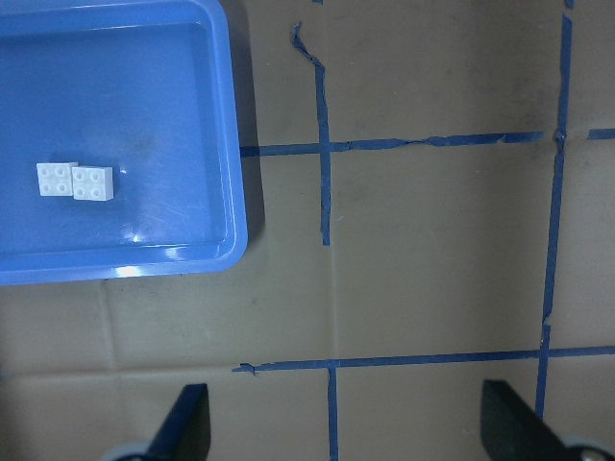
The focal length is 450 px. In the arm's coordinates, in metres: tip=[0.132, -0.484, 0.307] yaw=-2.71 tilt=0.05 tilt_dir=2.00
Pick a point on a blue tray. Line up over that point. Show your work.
Blue tray: pixel (120, 85)
Spot straight below the gripper: (321, 238)
Gap right in the image ≈ -0.195 m
Gap up in the image ≈ 0.158 m
Image right, in the arm's axes = (cos(yaw), sin(yaw)) = (cos(-2.71), sin(-2.71)) = (-0.908, -0.418)
Image up, in the arm's axes = (-sin(yaw), cos(yaw)) = (0.418, -0.908)
Move = gap right × image right + gap up × image up = -0.195 × (-0.908, -0.418) + 0.158 × (0.418, -0.908) = (0.243, -0.062) m
Goal = tip + move = (0.132, -0.484) + (0.243, -0.062) = (0.375, -0.546) m
Distance to move = √(0.243² + (-0.062)²) = 0.251 m
Already lined up (within 0.02 m)? 0.251 ≥ 0.02, so no
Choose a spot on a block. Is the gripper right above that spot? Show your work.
Block: pixel (92, 181)
Spot straight below the gripper: (321, 238)
Gap right in the image ≈ -0.224 m
Gap up in the image ≈ 0.065 m
Image right, in the arm's axes = (cos(yaw), sin(yaw)) = (cos(-2.71), sin(-2.71)) = (-0.908, -0.418)
Image up, in the arm's axes = (-sin(yaw), cos(yaw)) = (0.418, -0.908)
Move = gap right × image right + gap up × image up = -0.224 × (-0.908, -0.418) + 0.065 × (0.418, -0.908) = (0.231, 0.035) m
Goal = tip + move = (0.132, -0.484) + (0.231, 0.035) = (0.363, -0.449) m
Distance to move = √(0.231² + 0.035²) = 0.234 m
Lined up (within 0.02 m)? 0.234 ≥ 0.02, so no
